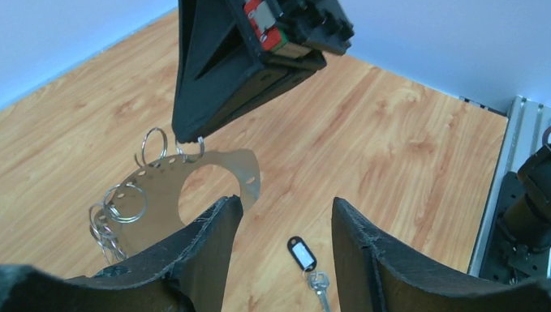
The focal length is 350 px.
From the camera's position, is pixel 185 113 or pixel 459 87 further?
pixel 459 87

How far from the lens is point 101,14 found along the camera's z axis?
66.4 cm

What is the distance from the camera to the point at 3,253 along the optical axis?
41.2 cm

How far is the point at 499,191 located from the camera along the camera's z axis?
494 mm

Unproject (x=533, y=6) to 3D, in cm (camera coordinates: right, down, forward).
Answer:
(41.1, -23.8, 54.7)

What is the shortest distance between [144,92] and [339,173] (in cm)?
35.5

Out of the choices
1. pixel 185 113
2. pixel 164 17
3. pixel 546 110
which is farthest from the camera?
pixel 164 17

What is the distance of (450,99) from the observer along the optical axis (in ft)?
2.083

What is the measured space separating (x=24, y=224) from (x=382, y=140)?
50.9cm

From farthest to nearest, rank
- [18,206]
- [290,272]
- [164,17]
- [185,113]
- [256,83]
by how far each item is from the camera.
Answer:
1. [164,17]
2. [18,206]
3. [290,272]
4. [185,113]
5. [256,83]

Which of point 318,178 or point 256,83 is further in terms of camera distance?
point 318,178

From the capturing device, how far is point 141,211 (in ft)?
0.623

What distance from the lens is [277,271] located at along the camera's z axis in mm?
413

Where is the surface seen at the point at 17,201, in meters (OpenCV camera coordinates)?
(-0.334, 0.059, 0.457)

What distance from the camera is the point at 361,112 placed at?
0.598m

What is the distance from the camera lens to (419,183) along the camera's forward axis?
0.506 m

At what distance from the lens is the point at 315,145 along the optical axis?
1.785ft

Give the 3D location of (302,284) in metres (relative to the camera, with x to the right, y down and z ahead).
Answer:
(0.031, 0.149, 0.403)

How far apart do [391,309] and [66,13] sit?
0.714 m

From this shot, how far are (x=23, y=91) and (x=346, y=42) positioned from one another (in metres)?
0.620

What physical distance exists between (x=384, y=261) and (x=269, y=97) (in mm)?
118

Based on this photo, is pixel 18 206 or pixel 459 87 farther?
pixel 459 87

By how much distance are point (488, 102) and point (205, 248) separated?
2.455 ft
